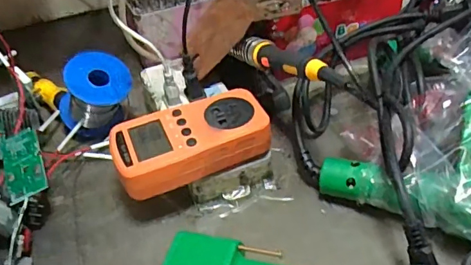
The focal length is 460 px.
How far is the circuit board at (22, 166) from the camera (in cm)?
39.9
